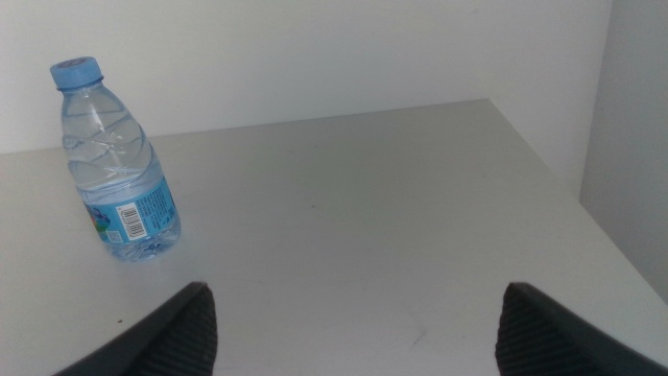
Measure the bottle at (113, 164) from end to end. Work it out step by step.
Physical span ≈ 16.6 cm
Edge pixels: (70, 59), (152, 257)
Span in the image = √((152 - 70)² + (257 - 59)²) = 214 px
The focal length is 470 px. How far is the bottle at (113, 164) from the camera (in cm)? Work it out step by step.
Depth = focal length · physical span / span in the image = 470 · 16.6 / 214 = 36.5 cm
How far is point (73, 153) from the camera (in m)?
0.36
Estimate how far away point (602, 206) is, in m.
0.66
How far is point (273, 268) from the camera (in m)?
0.38
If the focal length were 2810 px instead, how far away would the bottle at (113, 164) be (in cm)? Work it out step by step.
Depth = focal length · physical span / span in the image = 2810 · 16.6 / 214 = 218.0 cm
